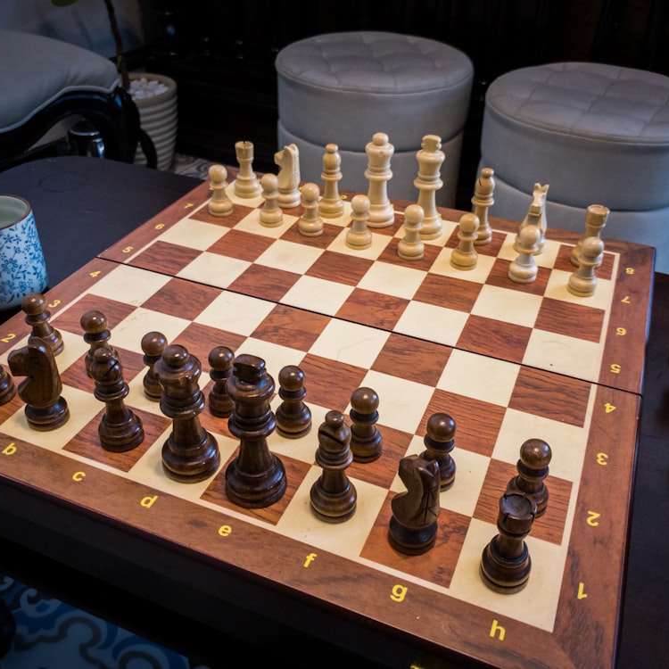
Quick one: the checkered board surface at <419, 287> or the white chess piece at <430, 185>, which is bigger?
checkered board surface
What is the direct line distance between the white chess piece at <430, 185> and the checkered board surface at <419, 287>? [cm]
9.4
